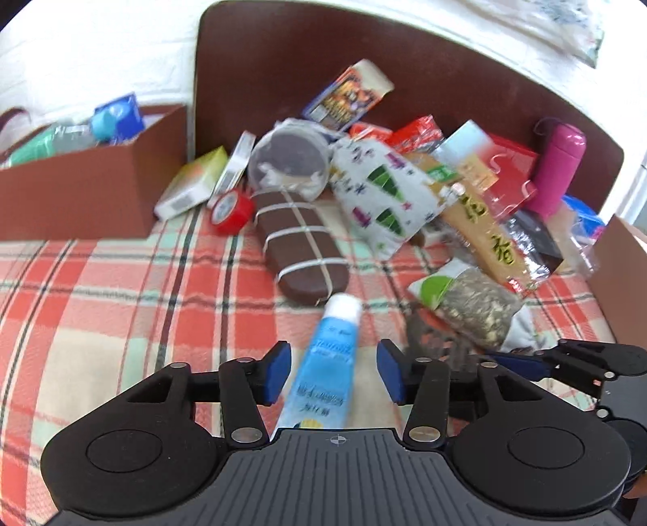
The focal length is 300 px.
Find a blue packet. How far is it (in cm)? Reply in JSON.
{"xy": [121, 113], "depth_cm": 24.5}
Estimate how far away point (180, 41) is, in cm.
26.8
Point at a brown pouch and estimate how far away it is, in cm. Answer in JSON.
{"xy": [301, 238], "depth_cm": 25.7}
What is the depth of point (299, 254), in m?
0.245
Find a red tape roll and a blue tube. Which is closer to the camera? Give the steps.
Red tape roll: pixel (232, 208), depth ≈ 27.4 cm
Blue tube: pixel (329, 364), depth ≈ 19.8 cm
Compare the depths: 19.8 < 27.4
Answer: blue tube
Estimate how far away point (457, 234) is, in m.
0.315
